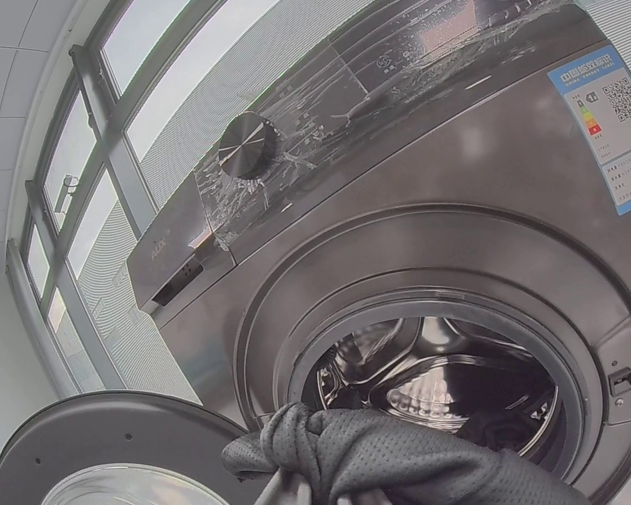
Let me know the depth of the spot at pixel (96, 248).
183.0 cm
As seen in the photo, which lies farther from the camera: the spot at pixel (174, 67) or the spot at pixel (358, 254)?
the spot at pixel (174, 67)
Is the spot at pixel (205, 94) in excess of 300 cm from the lens? Write 1 for yes and 0 for no.
0
